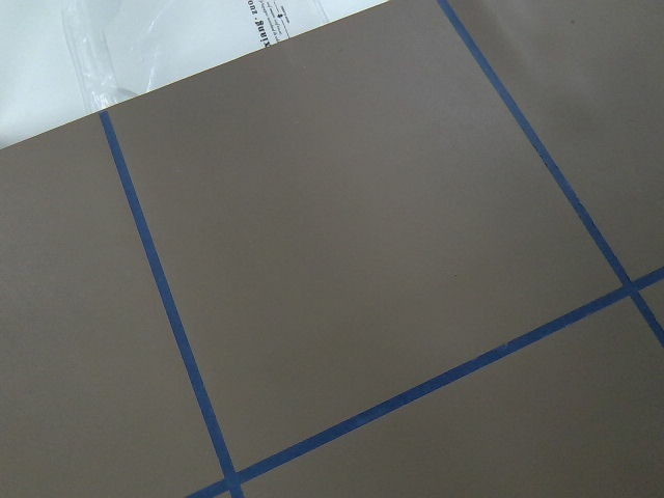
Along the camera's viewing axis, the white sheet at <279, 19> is 67 cm out.
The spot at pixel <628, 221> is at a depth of 47 cm.
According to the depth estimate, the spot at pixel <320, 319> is 45 cm from the camera.
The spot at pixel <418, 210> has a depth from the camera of 48 cm.
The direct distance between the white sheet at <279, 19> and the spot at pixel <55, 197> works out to 39 cm.
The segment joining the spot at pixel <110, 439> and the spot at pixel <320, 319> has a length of 21 cm.
